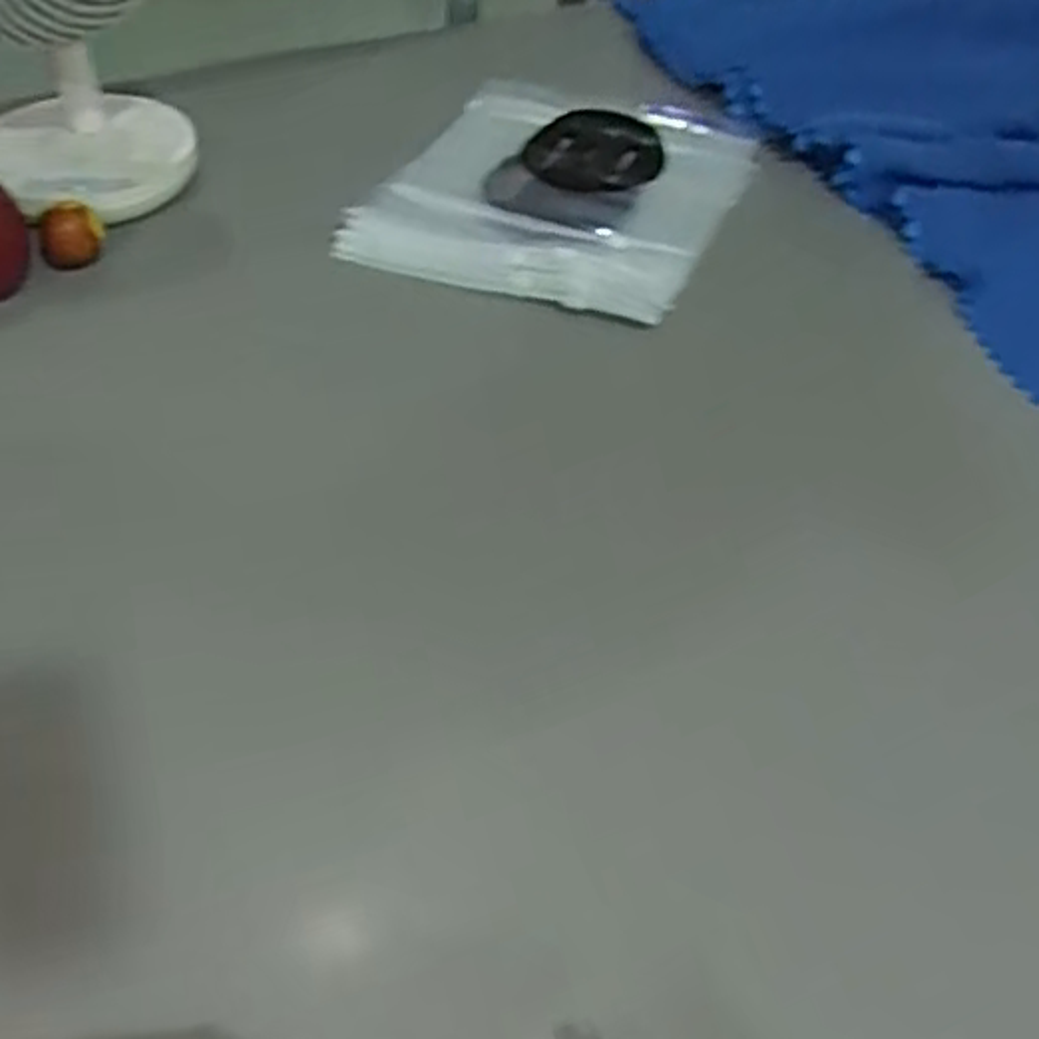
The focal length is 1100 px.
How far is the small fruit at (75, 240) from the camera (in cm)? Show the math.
Endpoints: (71, 201), (71, 270)
True span ≈ 4.0 cm
Span in pixels = 270 - 201 = 69 px
Depth = focal length * true span / span in pixels = 1100 * 4.0 / 69 = 63.8 cm
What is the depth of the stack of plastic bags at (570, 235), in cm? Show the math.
Endpoints: (346, 208), (691, 276)
True span ≈ 22.1 cm
Span in pixels = sqrt((691 - 346)^2 + (276 - 208)^2) = 352 px
Depth = focal length * true span / span in pixels = 1100 * 22.1 / 352 = 69.1 cm
